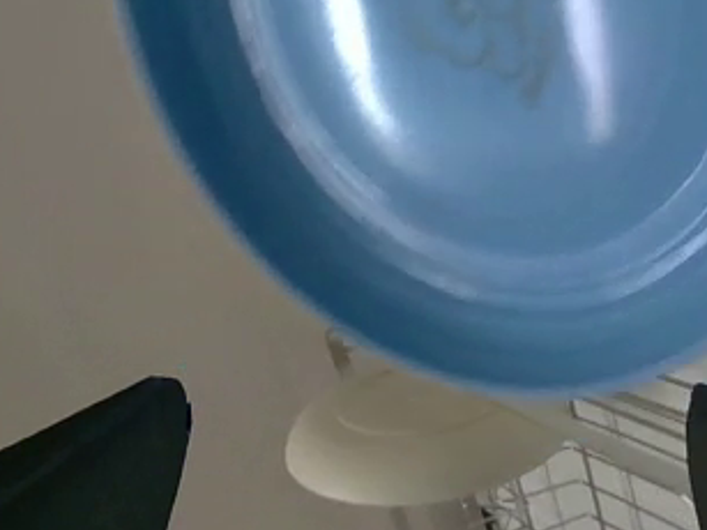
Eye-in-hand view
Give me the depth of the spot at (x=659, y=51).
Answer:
About 19.8 cm.
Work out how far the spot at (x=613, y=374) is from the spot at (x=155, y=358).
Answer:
About 55.6 cm.
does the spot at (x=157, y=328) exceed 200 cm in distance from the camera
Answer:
No.
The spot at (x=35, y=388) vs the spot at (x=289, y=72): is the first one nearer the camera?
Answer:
No.
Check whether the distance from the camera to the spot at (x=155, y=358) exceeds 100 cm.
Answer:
No.
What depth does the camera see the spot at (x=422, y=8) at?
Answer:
About 23.6 cm.
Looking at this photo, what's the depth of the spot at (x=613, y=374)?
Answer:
About 22.5 cm.
